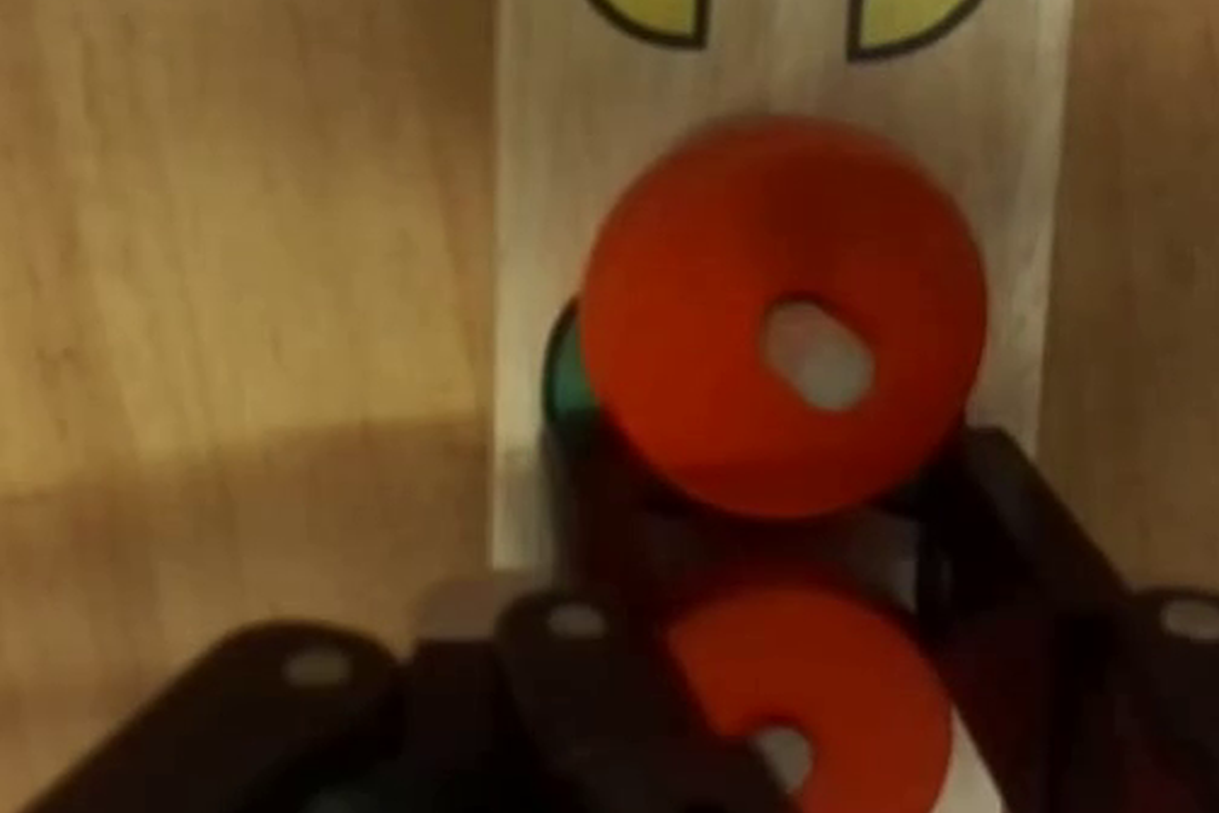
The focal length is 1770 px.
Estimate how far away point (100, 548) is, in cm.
18.3
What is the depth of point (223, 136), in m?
0.17
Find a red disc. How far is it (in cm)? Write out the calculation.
Pixel: (782, 214)
Endpoints: (651, 170), (919, 463)
Size in pixels = sqrt((919 - 651)**2 + (463 - 170)**2) = 397 px
Real size ~ 3.6 cm
Distance from the camera = focal length * real size / size in pixels = 1770 * 3.6 / 397 = 16.1 cm
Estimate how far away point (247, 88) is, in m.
0.17
